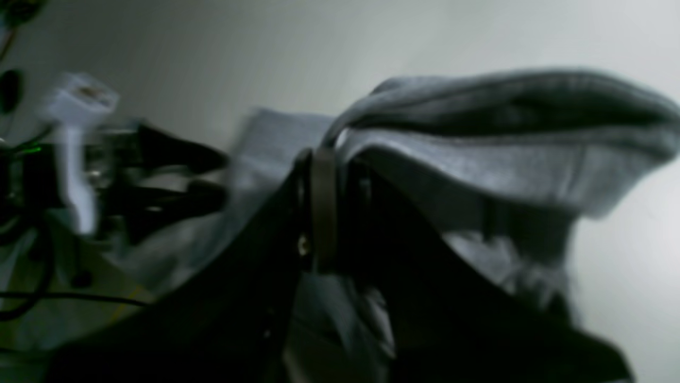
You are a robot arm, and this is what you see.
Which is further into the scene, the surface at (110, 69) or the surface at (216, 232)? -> surface at (110, 69)
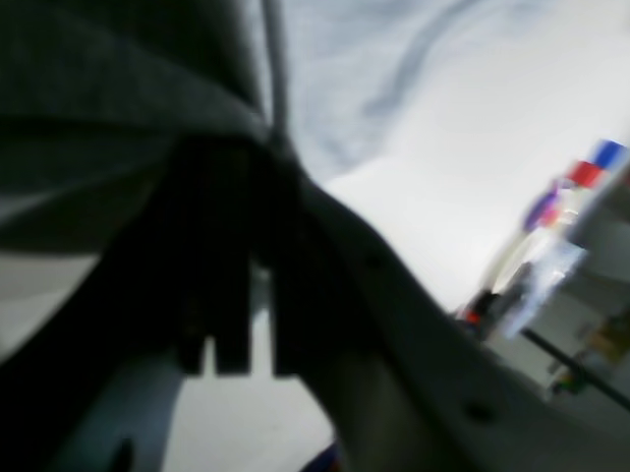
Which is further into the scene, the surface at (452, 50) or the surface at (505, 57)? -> surface at (505, 57)
